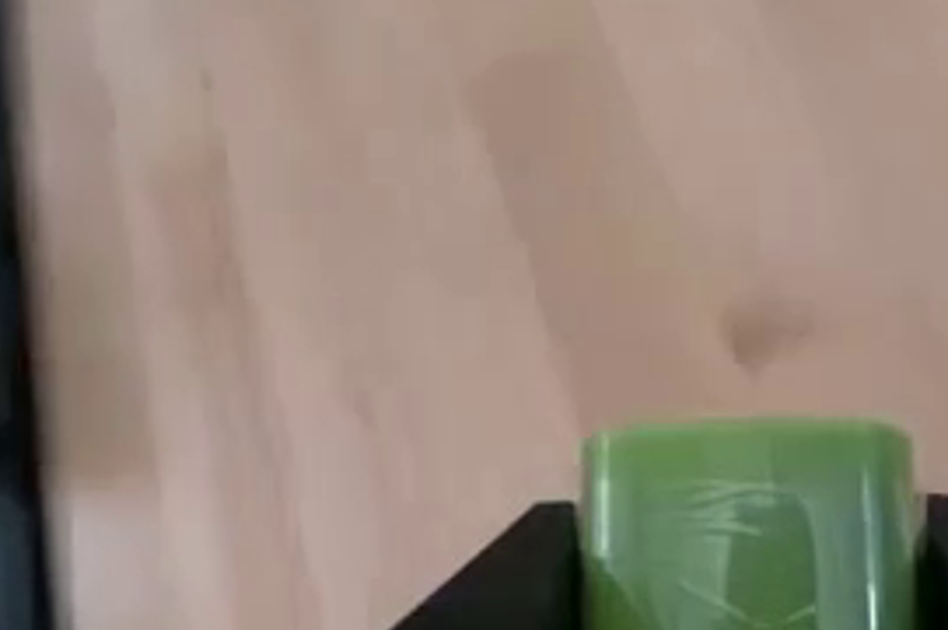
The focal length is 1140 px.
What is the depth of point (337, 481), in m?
0.33
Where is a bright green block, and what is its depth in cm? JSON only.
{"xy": [753, 512], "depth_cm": 8.6}
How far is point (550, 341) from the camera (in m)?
0.32
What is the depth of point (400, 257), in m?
0.35
